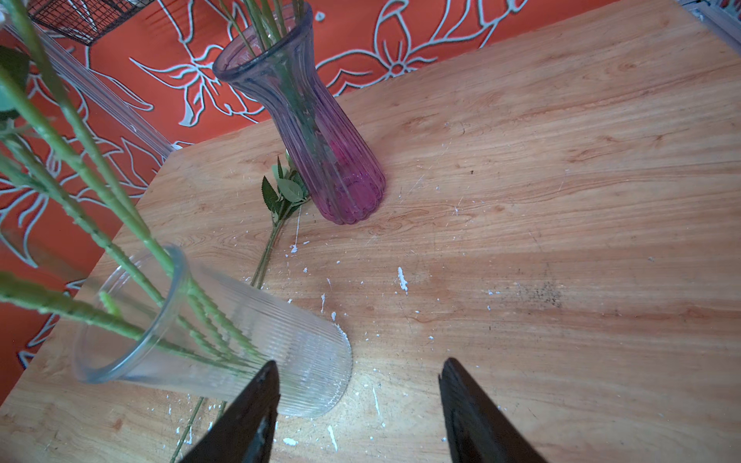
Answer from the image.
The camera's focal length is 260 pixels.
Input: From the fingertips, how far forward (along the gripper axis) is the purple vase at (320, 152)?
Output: I'd say 230mm.
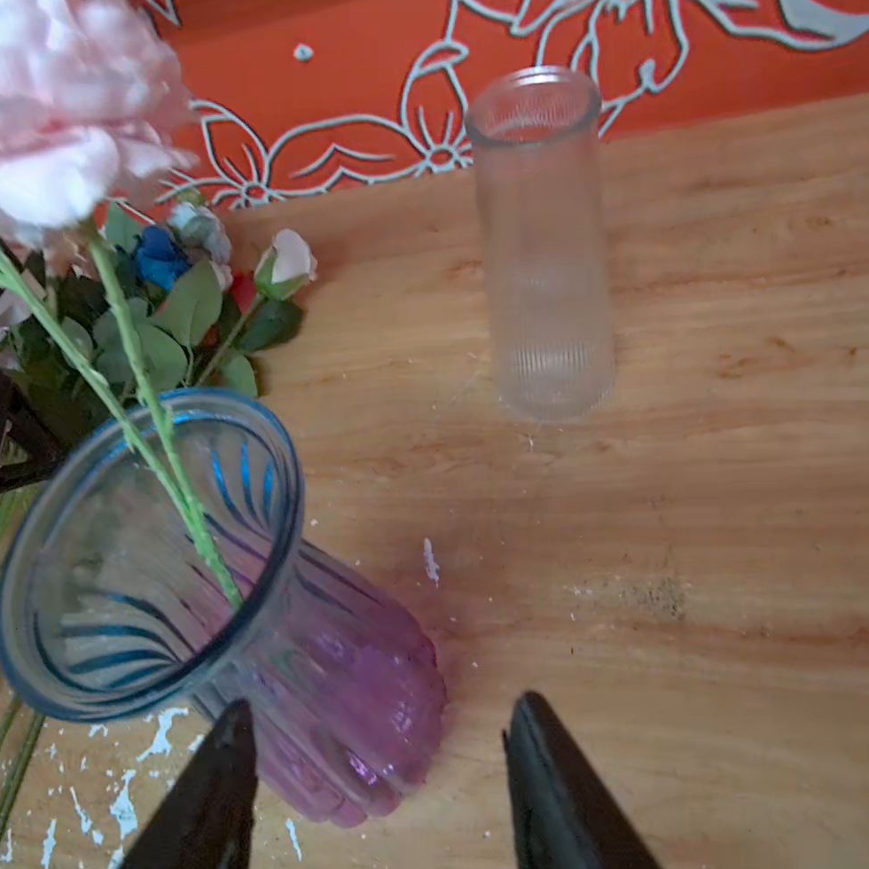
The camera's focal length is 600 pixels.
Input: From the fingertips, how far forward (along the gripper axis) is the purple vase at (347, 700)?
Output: I'd say 103mm.
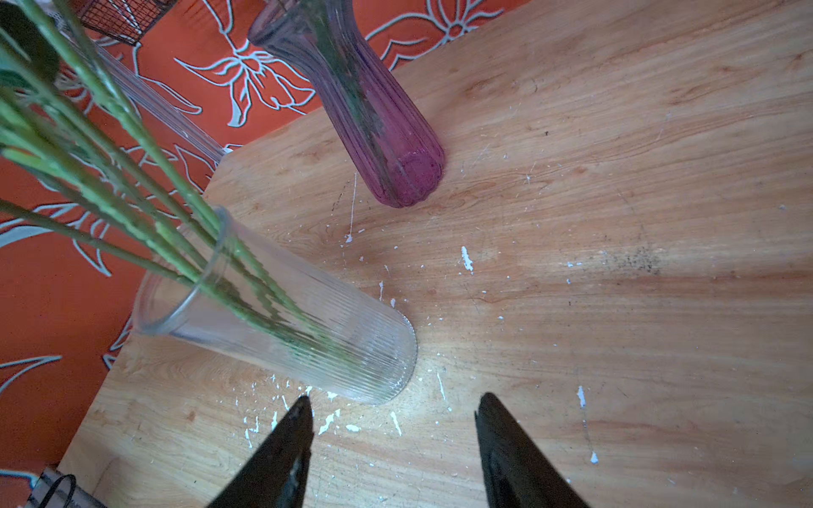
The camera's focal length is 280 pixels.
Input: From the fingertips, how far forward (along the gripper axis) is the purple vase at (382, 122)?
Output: I'd say 250mm.
